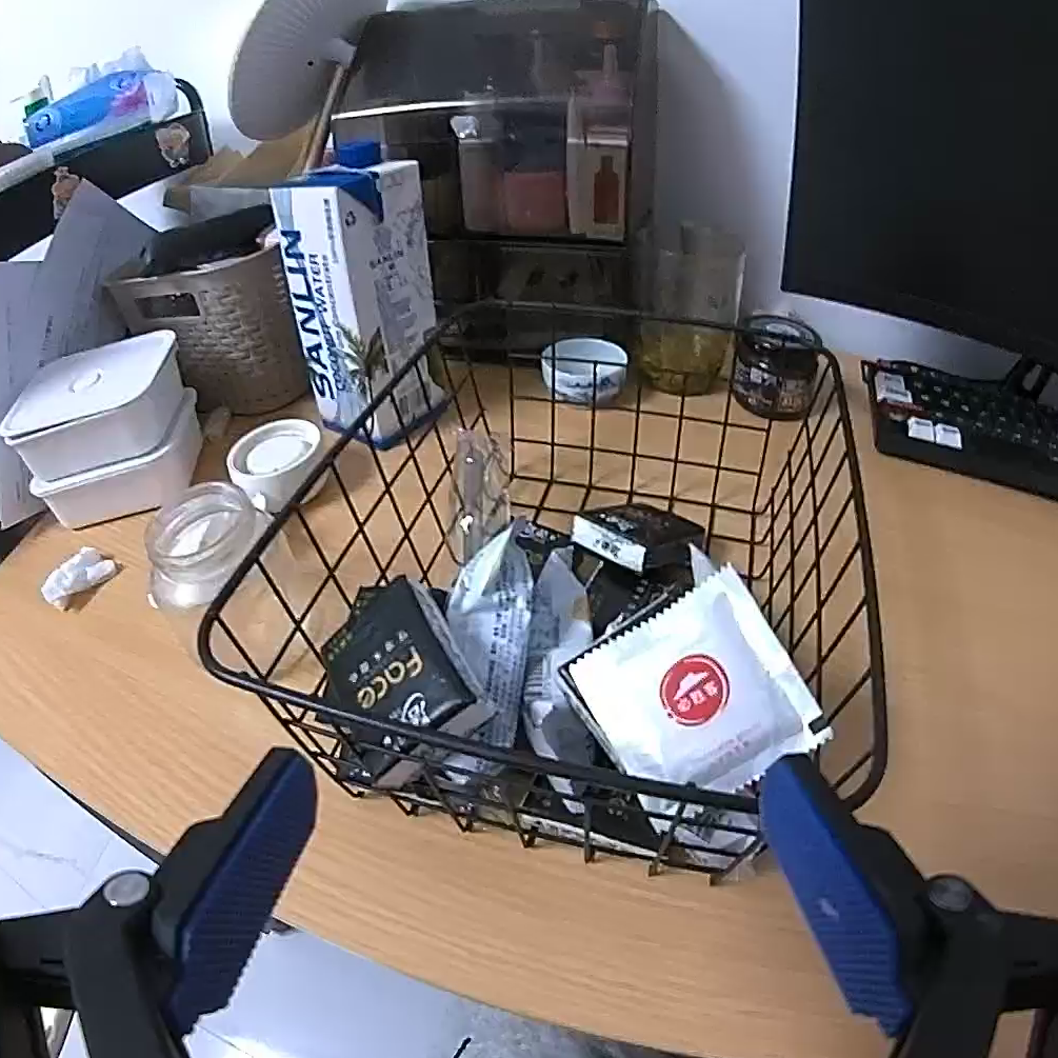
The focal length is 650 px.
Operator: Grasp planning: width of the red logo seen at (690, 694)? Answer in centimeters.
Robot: 2.2cm
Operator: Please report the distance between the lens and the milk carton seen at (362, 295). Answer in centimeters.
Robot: 37.1cm
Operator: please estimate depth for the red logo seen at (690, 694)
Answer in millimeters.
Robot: 192mm
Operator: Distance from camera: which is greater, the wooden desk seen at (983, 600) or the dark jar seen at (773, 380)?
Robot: the dark jar
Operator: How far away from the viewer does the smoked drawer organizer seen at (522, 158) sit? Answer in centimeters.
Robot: 40.1cm
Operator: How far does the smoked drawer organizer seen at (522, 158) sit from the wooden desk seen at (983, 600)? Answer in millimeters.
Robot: 438mm
